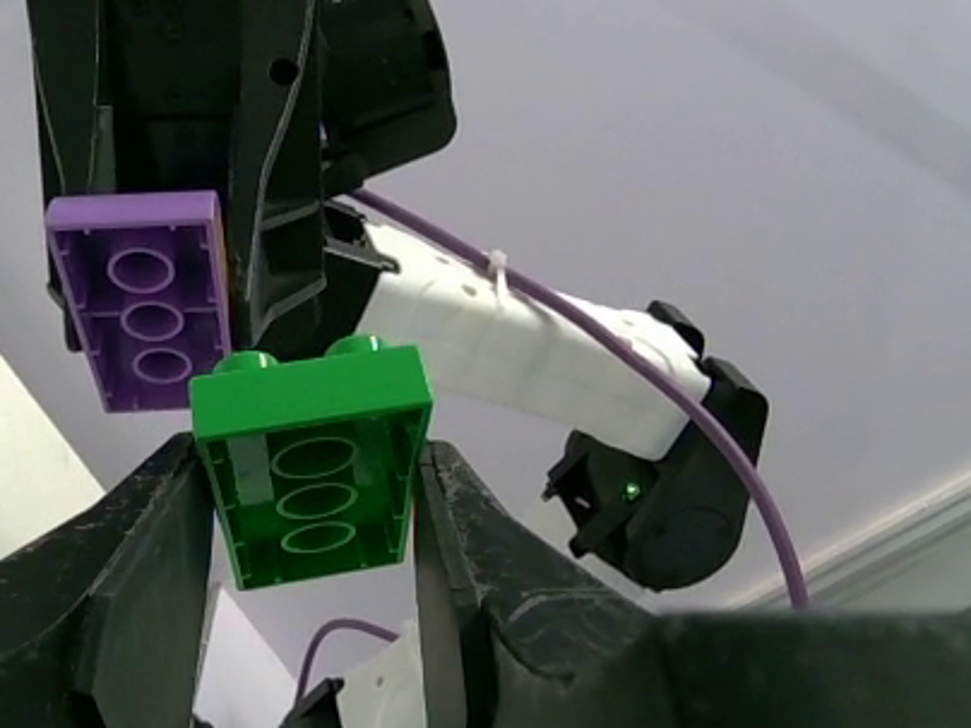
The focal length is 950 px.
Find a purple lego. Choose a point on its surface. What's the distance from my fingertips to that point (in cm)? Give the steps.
Where the fingertips would meet: pixel (313, 456), depth ≈ 14.9 cm
Purple lego: pixel (138, 255), depth ≈ 19.2 cm
Ahead = object depth − fingertip depth = 19.2 − 14.9 = 4.3 cm
Right of the fingertips ≈ -3.7 cm
Down from the fingertips ≈ -3.6 cm
Straight-line distance = √(ahead² + right² + down²) = √(4.3² + (-3.7)² + (-3.6)²) = 6.7 cm
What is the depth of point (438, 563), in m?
0.099
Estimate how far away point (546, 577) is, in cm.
8.8
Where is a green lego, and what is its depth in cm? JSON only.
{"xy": [308, 443], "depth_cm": 13.7}
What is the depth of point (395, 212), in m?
0.440
